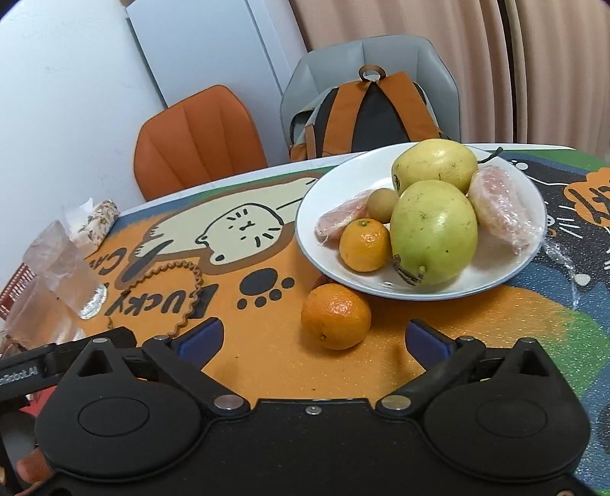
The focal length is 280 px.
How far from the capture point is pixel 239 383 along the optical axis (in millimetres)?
178

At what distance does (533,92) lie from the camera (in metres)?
0.921

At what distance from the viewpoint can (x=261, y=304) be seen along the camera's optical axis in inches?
8.98

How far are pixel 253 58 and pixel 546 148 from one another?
0.903 meters

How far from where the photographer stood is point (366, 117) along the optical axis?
1.850 ft

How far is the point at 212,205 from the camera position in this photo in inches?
15.77

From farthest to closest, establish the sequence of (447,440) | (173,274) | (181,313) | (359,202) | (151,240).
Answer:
(151,240)
(173,274)
(181,313)
(359,202)
(447,440)

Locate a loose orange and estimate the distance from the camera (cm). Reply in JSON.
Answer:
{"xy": [336, 317], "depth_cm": 15.7}

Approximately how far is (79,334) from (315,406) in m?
0.356

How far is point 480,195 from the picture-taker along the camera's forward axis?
16.7 centimetres

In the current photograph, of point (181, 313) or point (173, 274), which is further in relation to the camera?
point (173, 274)

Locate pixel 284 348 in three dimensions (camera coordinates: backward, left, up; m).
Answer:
(-0.191, 0.020, -0.068)

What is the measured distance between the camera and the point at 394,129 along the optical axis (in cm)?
53.8

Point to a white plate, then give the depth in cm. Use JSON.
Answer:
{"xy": [507, 275], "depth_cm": 13.3}

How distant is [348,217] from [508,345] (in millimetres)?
147

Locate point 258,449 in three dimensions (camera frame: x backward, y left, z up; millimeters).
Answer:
(-43, 10, -37)

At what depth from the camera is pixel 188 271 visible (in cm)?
29.5

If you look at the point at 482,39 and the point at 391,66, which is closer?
the point at 391,66

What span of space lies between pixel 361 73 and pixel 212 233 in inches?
19.54
